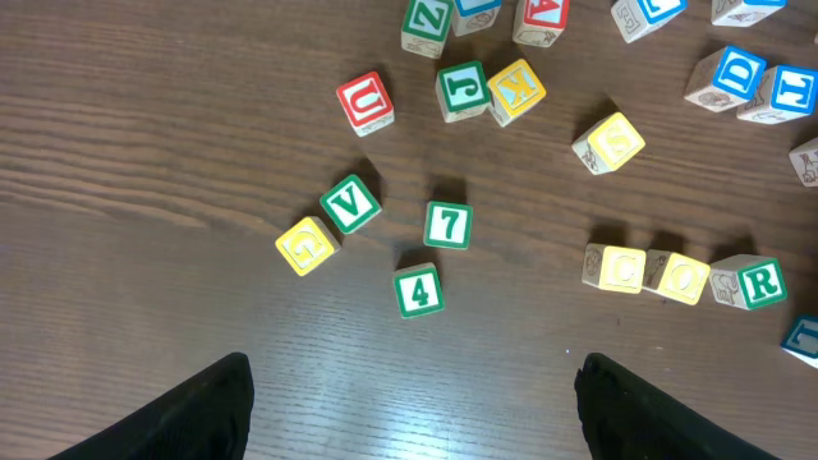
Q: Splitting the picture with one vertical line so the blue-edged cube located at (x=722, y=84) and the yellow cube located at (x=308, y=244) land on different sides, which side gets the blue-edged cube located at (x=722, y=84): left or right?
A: Right.
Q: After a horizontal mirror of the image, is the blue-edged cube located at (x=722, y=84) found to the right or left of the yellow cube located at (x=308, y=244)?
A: Left.
